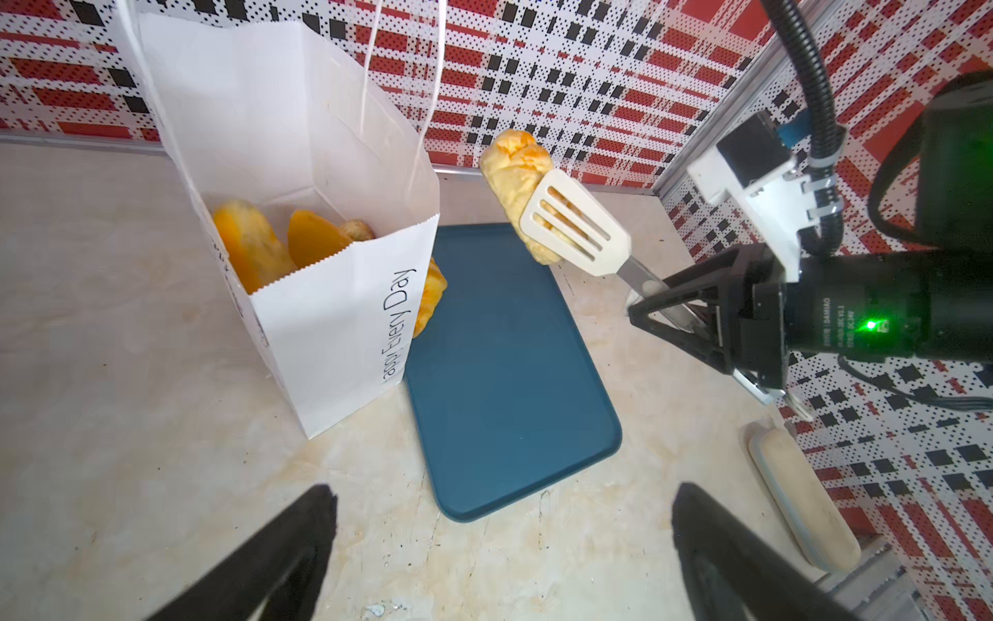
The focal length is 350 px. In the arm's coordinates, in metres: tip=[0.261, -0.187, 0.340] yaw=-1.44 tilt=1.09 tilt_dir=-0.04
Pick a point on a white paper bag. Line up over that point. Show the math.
White paper bag: at (253, 91)
Going straight down, the gripper lands at: (401, 550)
Error right in the image ≈ -0.177 m
Error up in the image ≈ 0.282 m
Image right, in the arm's axes = (cos(yaw), sin(yaw)) = (cos(-1.44), sin(-1.44)) = (0.130, -0.991)
Image up, in the arm's axes = (-sin(yaw), cos(yaw)) = (0.991, 0.130)
Move = error right × image right + error up × image up = -0.177 × (0.130, -0.991) + 0.282 × (0.991, 0.130) = (0.256, 0.212) m
Goal = tip + move = (0.261, -0.187) + (0.256, 0.212) = (0.517, 0.025) m
Length of the move = √(0.256² + 0.212²) = 0.332 m
Already lined up (within 0.02 m)? 0.332 ≥ 0.02, so no
